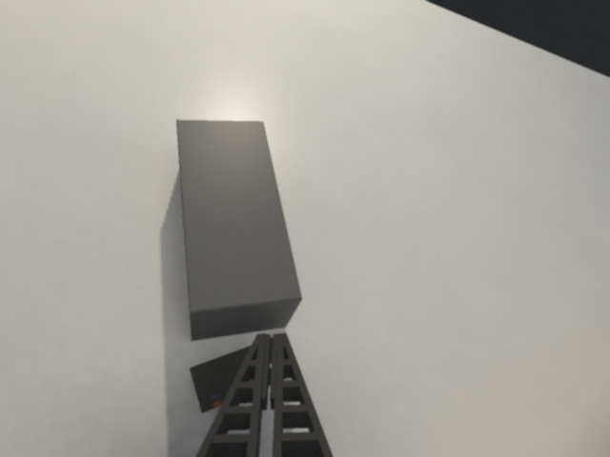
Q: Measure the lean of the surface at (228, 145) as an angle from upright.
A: about 90°
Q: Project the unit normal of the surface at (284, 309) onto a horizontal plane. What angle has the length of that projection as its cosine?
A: about 0°
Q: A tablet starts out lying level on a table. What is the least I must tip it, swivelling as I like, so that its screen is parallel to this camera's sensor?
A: about 35°
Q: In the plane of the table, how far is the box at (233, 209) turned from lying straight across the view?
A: about 78°
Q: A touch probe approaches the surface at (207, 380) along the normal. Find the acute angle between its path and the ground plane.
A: about 90°
